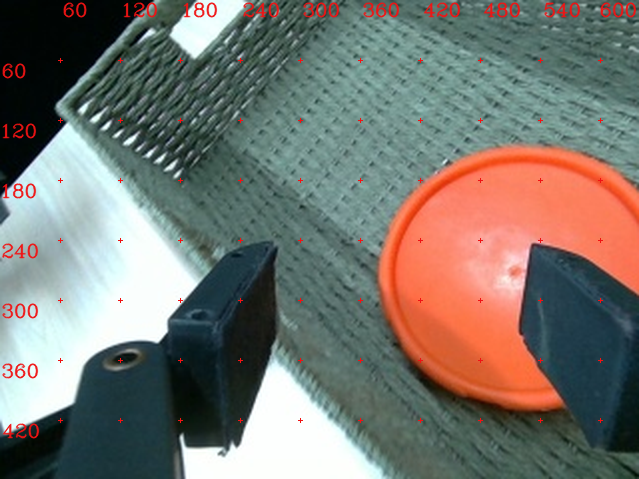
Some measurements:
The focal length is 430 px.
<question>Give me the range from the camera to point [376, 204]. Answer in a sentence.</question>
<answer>That's 30.0 cm.</answer>
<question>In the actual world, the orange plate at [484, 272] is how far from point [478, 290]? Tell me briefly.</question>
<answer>Around 1.1 cm, point to point.</answer>
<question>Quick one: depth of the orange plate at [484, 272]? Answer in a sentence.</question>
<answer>The orange plate at [484, 272] sits about 23.2 cm away.</answer>
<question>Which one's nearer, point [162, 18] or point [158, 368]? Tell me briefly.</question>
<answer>Looks like point [158, 368].</answer>
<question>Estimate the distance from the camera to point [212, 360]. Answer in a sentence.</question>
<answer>I'd estimate 7.0 cm.</answer>
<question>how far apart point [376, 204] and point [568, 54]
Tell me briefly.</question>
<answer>16.2 cm or so.</answer>
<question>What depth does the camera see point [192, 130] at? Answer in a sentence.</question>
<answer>Its depth is about 36.7 cm.</answer>
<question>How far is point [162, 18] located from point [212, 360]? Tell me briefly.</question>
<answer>approx 30.5 cm</answer>
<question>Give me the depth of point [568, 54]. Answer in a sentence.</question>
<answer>That's 27.5 cm.</answer>
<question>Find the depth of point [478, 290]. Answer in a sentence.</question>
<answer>It's 23.0 cm away.</answer>
